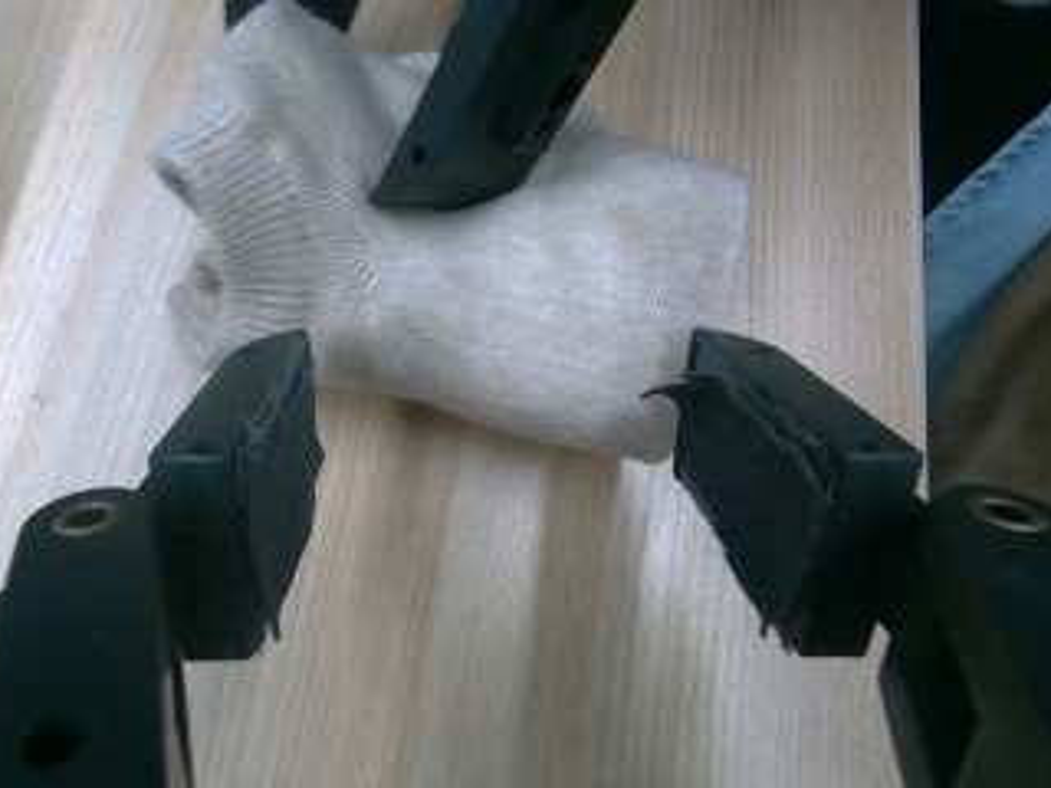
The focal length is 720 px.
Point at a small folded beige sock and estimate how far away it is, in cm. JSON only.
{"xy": [523, 310], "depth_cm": 10.5}
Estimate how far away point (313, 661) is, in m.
0.118
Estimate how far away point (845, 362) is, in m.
0.132
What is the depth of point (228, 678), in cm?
11.7
